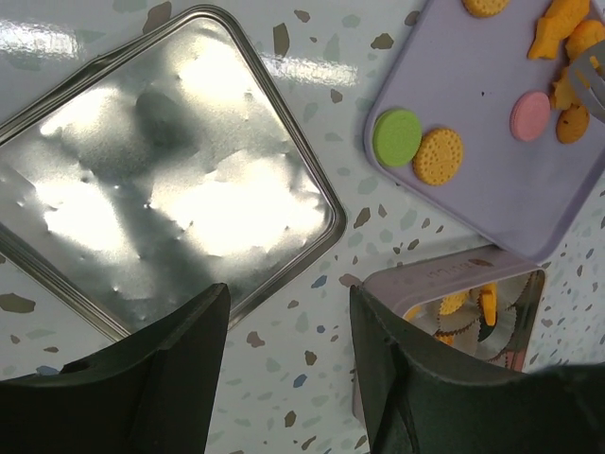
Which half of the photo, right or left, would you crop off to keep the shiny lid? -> right
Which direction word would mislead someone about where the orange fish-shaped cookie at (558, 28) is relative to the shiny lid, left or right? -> left
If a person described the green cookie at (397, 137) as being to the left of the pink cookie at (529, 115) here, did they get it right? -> yes
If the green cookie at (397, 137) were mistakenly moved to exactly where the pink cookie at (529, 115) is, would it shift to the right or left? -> right
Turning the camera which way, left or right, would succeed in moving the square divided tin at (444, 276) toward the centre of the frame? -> right
